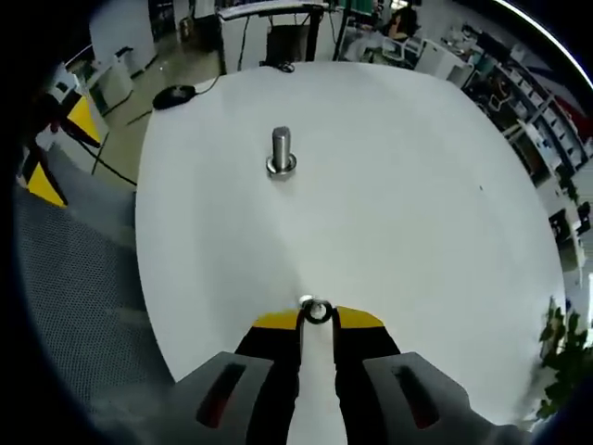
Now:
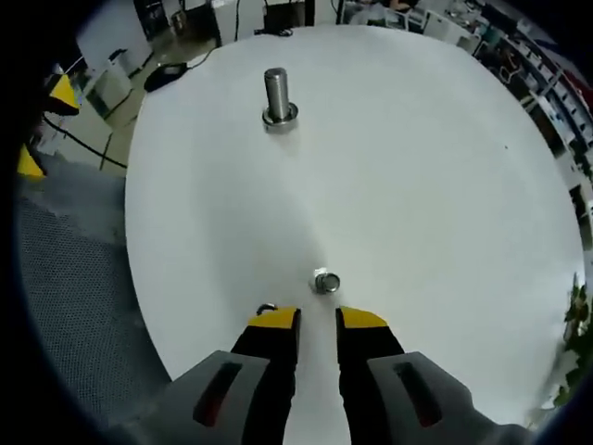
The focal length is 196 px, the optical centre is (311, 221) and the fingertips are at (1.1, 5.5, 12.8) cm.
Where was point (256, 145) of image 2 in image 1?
[259, 188]
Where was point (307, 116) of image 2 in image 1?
[304, 160]
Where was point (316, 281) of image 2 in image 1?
[302, 306]
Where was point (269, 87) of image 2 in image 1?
[275, 144]
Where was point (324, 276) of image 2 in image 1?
[309, 302]
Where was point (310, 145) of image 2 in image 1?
[305, 192]
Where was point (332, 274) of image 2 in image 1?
[313, 301]
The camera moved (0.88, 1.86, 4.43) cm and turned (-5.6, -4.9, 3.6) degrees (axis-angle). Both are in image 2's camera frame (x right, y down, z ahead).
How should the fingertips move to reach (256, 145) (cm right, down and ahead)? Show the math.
In image 1: (259, 188)
Lens distortion: too large to triangulate
Estimated depth ≈ 18.2 cm
Right of the camera ≈ -5.5 cm
Down from the camera ≈ -7.7 cm
Offset = (right, down, depth) - fingertips = (-5.5, -7.7, 18.2) - (1.1, 5.5, 12.8) = (-6.6, -13.2, 5.4) cm
Is that point where the fingertips would close? no
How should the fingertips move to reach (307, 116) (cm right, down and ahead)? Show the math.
In image 1: (304, 160)
Lens distortion: too large to triangulate
Estimated depth ≈ 19.5 cm
Right of the camera ≈ -0.4 cm
Down from the camera ≈ -11.6 cm
Offset = (right, down, depth) - fingertips = (-0.4, -11.6, 19.5) - (1.1, 5.5, 12.8) = (-1.5, -17.1, 6.7) cm
Is that point where the fingertips would close? no
